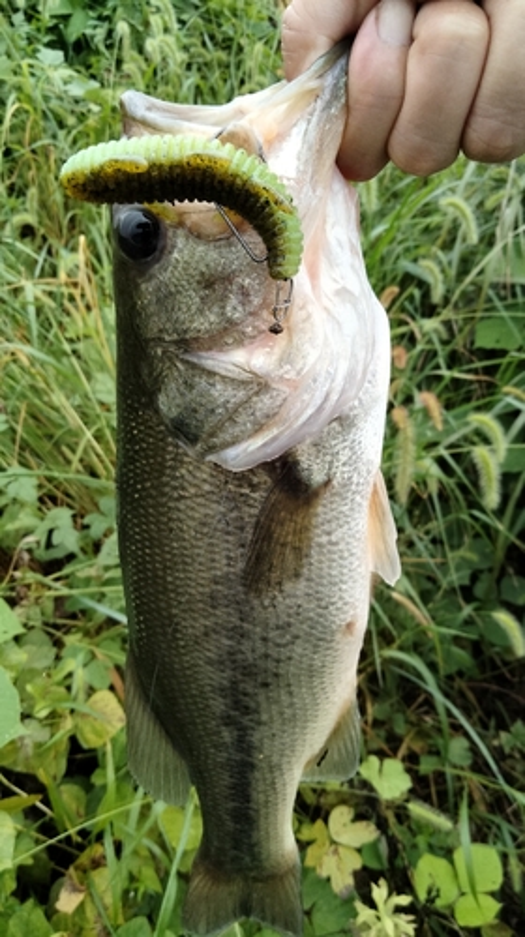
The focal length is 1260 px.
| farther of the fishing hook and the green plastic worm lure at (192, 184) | The fishing hook |
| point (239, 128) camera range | 15.9in |
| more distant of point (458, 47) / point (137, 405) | Point (137, 405) |
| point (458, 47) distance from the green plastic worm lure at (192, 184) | 4.1in |
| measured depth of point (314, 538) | 18.3in |
